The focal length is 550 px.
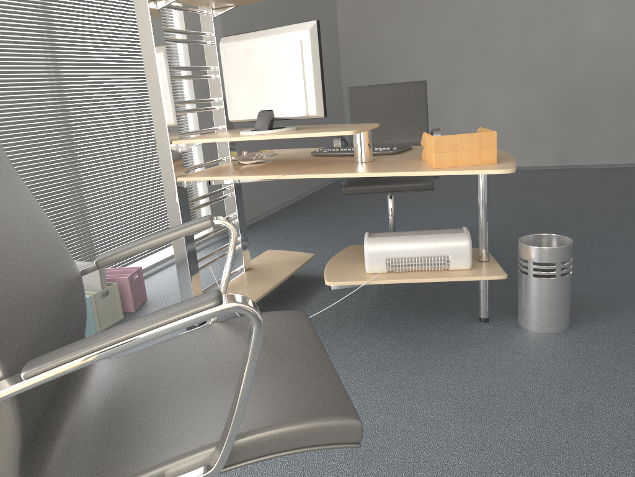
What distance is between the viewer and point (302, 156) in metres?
2.74

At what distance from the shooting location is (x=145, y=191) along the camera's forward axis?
11.8 feet

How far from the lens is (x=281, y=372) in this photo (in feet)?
3.33

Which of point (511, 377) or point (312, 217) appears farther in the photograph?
point (312, 217)

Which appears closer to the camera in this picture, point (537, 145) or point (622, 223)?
point (622, 223)

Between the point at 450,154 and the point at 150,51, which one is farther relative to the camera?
the point at 150,51

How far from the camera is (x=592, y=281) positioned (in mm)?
2766

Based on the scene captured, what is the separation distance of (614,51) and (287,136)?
483 centimetres

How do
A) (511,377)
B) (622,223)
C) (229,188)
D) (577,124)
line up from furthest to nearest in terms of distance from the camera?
(577,124)
(622,223)
(229,188)
(511,377)

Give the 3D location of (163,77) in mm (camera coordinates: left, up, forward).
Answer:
(647, 673, 2310)

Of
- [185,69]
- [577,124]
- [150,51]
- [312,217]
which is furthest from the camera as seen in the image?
[577,124]

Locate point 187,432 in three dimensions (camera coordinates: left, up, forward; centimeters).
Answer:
(21, -31, 89)

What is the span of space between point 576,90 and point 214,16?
14.7ft

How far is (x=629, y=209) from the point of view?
13.3 ft

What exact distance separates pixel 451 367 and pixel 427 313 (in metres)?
0.52

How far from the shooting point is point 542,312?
225 cm

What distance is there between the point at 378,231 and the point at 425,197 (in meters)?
1.24

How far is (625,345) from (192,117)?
122 inches

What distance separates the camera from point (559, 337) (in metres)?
2.22

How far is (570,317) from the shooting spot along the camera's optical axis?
7.55ft

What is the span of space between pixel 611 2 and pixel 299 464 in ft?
18.6

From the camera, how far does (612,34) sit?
5.49m

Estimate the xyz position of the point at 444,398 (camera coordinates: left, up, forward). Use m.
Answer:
(-0.43, -0.54, 1.87)
